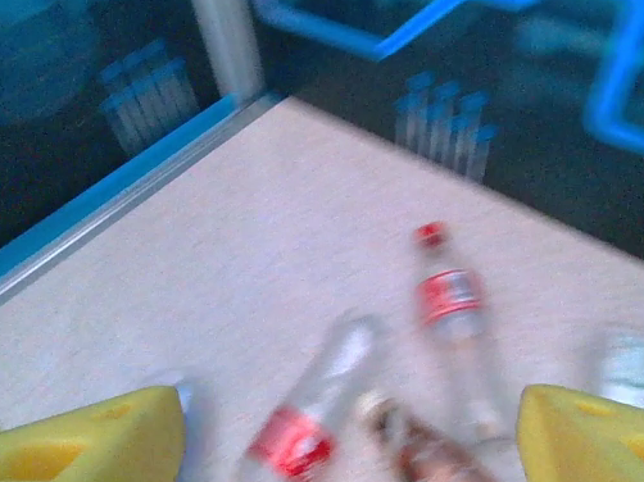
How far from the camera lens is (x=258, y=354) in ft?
1.755

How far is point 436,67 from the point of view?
57.4 cm

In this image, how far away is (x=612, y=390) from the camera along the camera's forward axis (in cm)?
41.1

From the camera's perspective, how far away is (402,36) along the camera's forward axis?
57.9 cm

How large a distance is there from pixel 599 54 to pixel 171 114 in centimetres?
60.1

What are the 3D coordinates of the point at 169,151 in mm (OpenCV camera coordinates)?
(-244, -143, 811)

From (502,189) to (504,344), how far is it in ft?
0.692

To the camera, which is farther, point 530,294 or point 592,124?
point 530,294

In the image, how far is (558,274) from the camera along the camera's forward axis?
552 millimetres

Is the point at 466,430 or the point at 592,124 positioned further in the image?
the point at 592,124

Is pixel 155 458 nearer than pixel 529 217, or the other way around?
pixel 155 458

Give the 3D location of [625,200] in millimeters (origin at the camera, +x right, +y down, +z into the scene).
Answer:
(322, -43, 515)

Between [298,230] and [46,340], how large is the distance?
0.312m

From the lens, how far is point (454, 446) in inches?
16.20

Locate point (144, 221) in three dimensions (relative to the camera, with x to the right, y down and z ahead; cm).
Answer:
(-23.6, -2.7, 67.7)

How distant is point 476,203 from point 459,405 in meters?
0.275

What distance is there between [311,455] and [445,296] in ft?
0.620

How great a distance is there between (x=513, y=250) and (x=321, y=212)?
9.51 inches

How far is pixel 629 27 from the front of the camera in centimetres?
40.8

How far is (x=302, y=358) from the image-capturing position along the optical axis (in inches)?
20.71

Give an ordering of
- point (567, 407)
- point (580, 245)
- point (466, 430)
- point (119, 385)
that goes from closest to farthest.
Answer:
1. point (567, 407)
2. point (466, 430)
3. point (119, 385)
4. point (580, 245)

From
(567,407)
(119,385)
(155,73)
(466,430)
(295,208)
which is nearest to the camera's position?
(567,407)

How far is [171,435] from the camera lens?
0.090m
